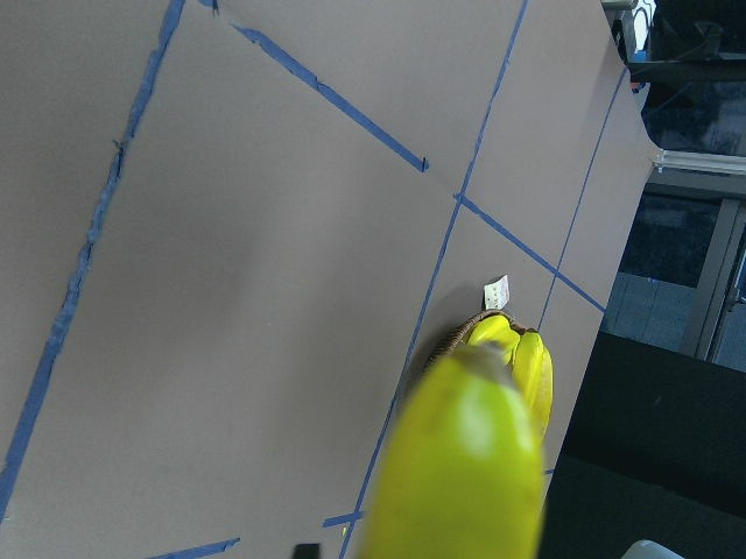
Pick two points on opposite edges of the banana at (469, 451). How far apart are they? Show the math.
True size: about 4.2 cm
Endpoints: (387, 451), (541, 451)
Apparent size = 541 - 387 = 154 px
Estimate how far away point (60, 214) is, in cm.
30.7
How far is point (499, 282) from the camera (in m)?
0.779
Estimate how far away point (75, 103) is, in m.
0.300
